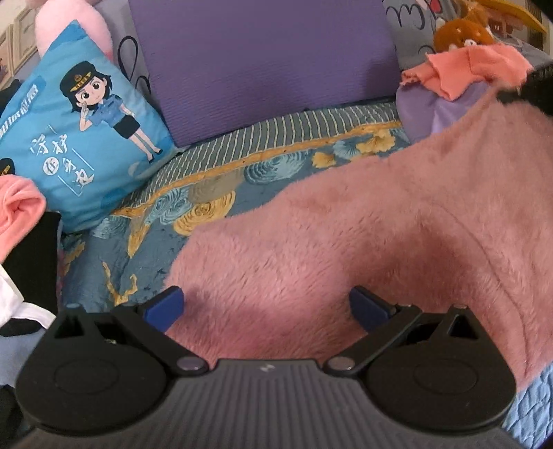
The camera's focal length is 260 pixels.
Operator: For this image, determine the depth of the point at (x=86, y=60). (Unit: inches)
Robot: Estimated at 11.8 inches.
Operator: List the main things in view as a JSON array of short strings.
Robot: ["blue cartoon pillow", "purple cushion", "pink fuzzy fabric", "patterned blue fabric", "orange-brown plush toy", "coral cloth", "black gripper fingers"]
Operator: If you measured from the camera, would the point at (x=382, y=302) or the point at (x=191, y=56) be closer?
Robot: The point at (x=382, y=302) is nearer the lens.
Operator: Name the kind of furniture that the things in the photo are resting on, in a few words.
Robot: A fabric-covered sofa or bed
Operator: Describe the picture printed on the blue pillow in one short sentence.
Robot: It shows a cartoon girl with dark hair wearing a dark cap and skirt, with white lettering beside her.
